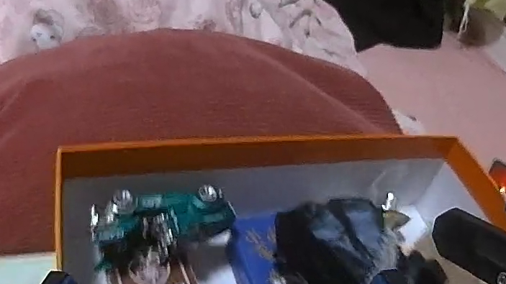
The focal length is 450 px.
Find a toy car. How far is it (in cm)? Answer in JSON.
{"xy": [134, 226], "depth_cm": 19.4}
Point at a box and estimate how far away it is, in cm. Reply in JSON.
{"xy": [266, 173], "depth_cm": 22.5}
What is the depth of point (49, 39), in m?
0.410
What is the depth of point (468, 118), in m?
0.701
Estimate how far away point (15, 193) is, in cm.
21.8
